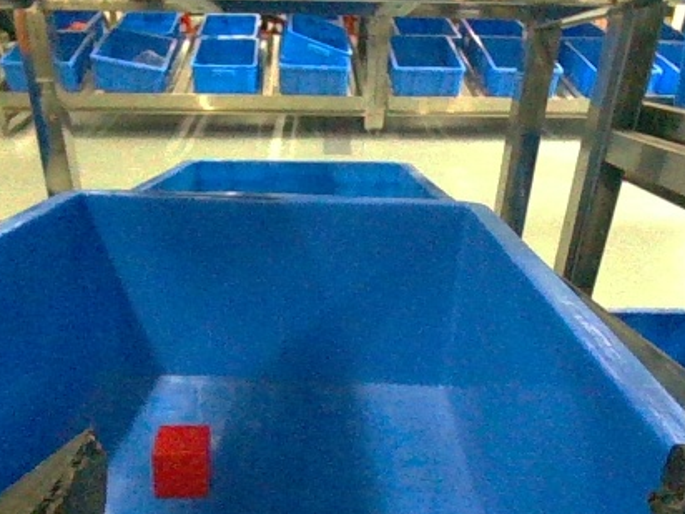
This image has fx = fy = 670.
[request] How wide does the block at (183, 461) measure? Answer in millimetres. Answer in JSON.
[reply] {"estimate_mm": 39}
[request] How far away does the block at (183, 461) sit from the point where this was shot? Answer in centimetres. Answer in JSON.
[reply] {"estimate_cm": 43.6}
